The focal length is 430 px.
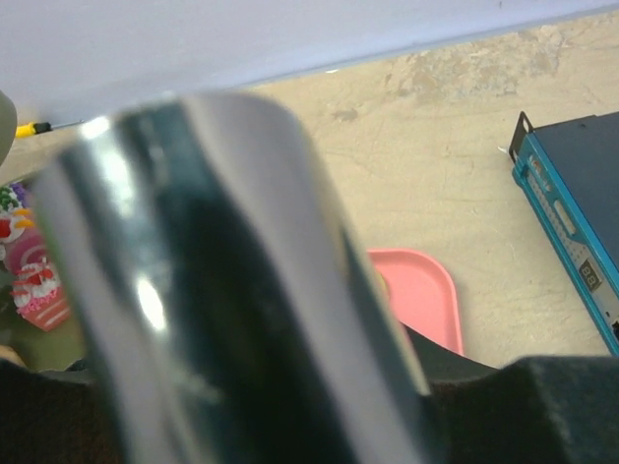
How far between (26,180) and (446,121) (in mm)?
397

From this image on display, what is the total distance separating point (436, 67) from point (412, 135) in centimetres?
8.9

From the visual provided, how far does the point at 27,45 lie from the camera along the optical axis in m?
0.42

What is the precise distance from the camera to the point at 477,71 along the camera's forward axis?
0.40 meters

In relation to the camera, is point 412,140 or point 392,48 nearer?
point 412,140

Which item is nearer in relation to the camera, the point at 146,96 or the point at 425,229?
the point at 425,229

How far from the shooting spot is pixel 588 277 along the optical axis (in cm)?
25.9

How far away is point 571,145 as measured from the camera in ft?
0.93

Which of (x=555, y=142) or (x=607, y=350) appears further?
(x=555, y=142)

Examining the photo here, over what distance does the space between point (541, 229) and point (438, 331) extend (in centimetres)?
10.5

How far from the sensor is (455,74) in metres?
0.40

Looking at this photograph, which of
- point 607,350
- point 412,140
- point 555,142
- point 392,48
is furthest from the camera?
point 392,48

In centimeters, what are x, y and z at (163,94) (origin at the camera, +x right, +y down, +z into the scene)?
(-16.7, -15.7, 48.0)

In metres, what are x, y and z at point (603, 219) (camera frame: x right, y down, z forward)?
(0.166, -0.007, 0.252)

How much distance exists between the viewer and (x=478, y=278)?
0.29 metres

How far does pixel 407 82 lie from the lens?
40.7 cm

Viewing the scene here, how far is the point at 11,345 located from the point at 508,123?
435mm

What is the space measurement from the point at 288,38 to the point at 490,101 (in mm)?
209

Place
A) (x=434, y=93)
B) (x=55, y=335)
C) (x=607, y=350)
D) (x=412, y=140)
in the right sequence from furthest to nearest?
(x=434, y=93) → (x=412, y=140) → (x=55, y=335) → (x=607, y=350)

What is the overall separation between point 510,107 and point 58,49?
1.448 feet

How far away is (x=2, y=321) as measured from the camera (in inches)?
12.85

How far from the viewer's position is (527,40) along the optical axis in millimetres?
411

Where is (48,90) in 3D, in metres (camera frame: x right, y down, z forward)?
(-0.296, -0.160, 0.464)
